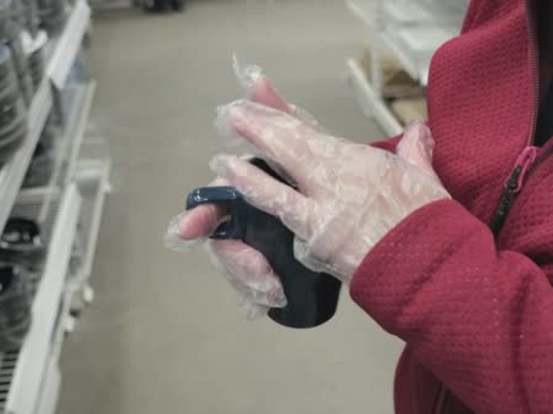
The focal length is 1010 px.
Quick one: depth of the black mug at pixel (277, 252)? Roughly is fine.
Around 64 centimetres

